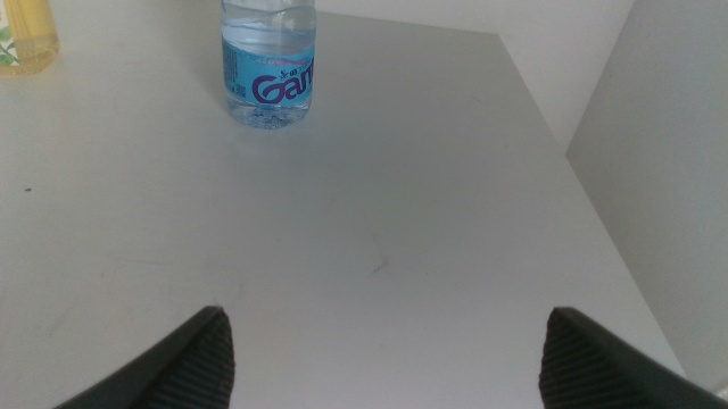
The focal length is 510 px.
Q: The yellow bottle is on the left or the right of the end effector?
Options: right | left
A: left
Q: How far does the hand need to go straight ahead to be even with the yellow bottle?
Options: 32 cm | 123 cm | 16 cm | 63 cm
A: 32 cm
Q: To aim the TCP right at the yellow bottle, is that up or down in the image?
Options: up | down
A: up
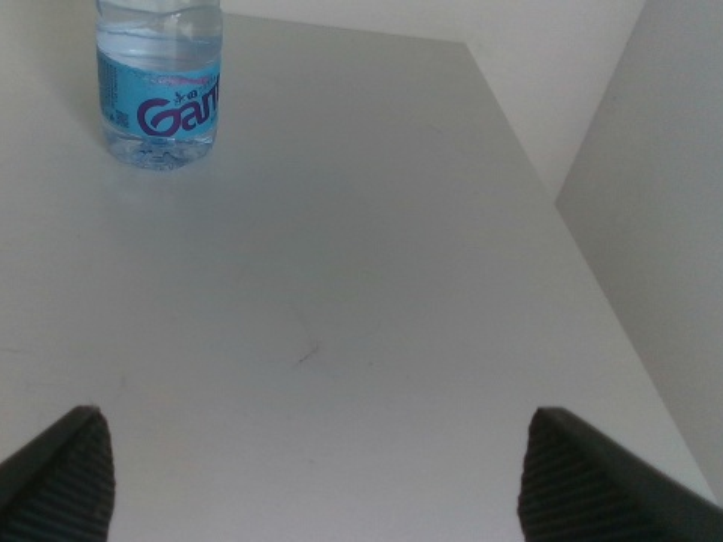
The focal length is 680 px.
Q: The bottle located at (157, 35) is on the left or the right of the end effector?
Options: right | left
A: left
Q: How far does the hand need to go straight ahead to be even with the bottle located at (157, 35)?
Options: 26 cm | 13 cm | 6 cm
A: 26 cm
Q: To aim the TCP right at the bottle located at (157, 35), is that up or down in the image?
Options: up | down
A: up
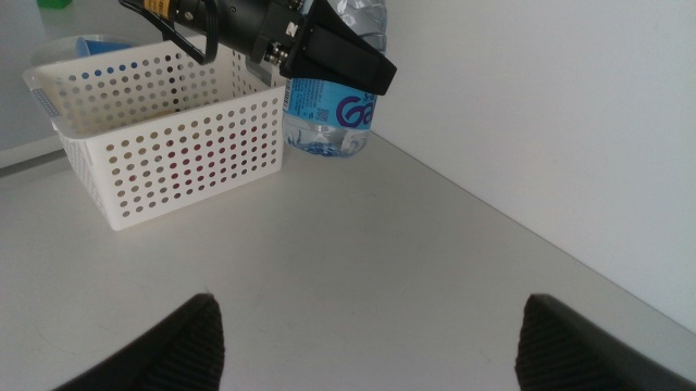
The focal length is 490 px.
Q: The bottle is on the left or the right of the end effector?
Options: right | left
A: left
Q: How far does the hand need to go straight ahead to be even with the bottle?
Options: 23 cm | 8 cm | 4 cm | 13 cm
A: 23 cm
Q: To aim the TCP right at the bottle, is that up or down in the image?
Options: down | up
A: up
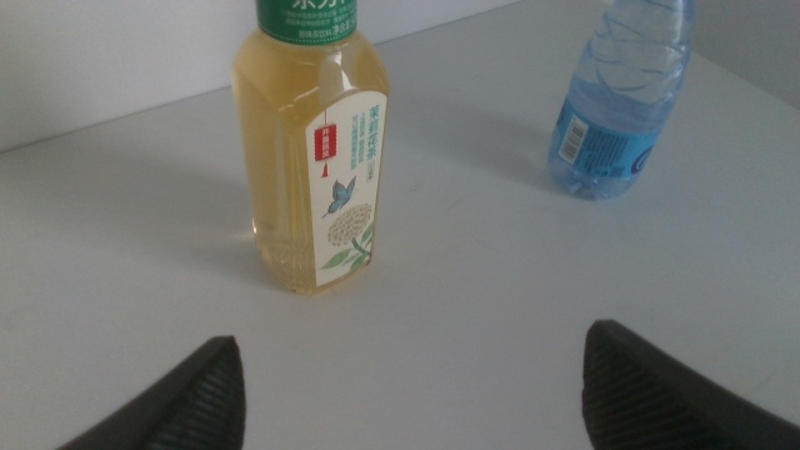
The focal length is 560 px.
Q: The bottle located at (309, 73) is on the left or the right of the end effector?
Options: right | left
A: left
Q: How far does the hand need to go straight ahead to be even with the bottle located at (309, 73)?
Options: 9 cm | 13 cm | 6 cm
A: 13 cm
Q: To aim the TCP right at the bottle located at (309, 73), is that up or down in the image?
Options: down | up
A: up
